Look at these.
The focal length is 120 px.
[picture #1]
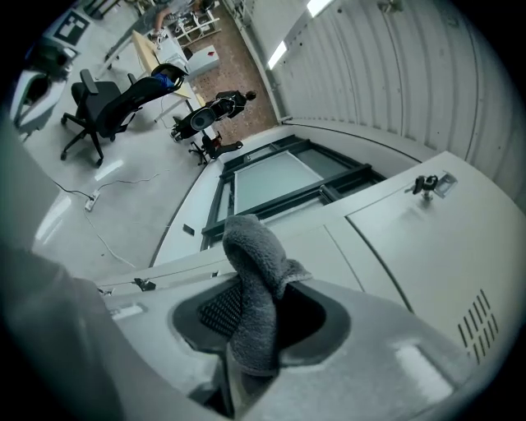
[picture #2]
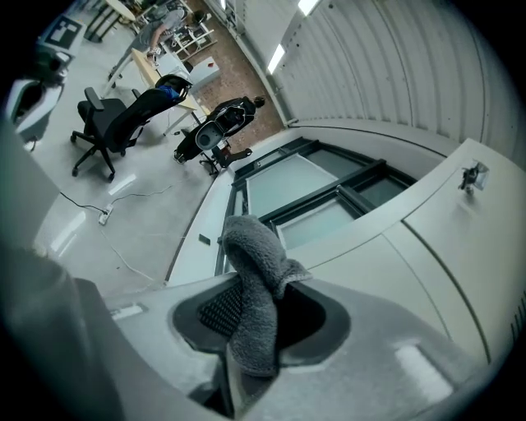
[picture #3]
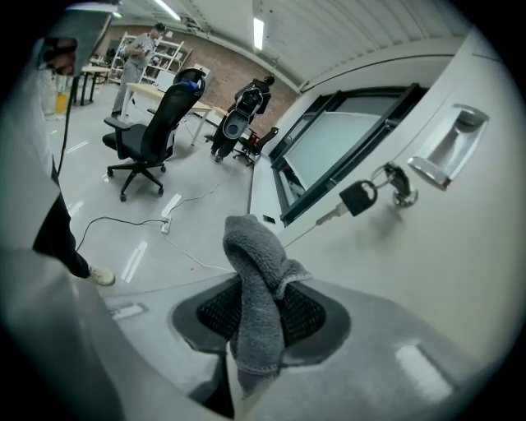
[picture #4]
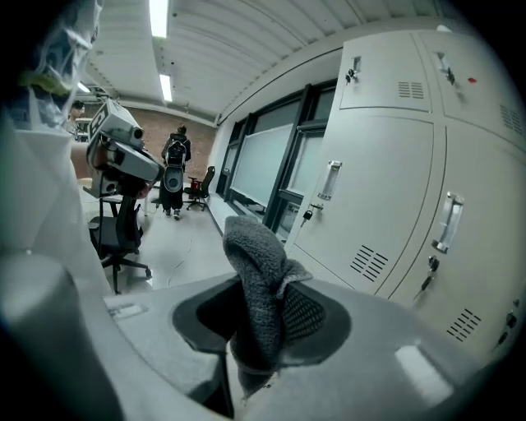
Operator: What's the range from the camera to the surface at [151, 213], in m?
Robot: 1.98
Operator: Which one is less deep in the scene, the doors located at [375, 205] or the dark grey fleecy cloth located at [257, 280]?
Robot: dark grey fleecy cloth
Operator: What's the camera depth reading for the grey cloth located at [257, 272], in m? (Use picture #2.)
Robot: 0.09
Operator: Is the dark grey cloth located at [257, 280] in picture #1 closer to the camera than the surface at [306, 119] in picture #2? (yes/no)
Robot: yes
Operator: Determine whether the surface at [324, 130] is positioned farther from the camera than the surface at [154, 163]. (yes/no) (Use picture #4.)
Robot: yes
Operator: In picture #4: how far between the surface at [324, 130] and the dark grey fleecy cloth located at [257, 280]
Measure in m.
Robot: 1.51
